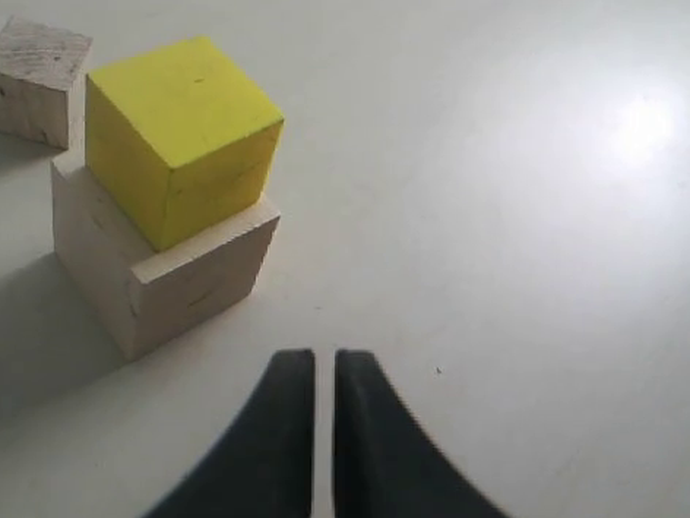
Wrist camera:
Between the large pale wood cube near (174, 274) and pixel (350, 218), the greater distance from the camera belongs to pixel (350, 218).
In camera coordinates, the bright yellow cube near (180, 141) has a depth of 0.282 m.
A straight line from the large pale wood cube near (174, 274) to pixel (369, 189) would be 0.198 m long.
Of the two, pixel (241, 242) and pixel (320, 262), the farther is pixel (320, 262).
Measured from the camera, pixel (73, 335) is 0.372 m away.
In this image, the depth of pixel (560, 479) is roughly 0.412 m.
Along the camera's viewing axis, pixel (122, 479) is 0.342 m out.
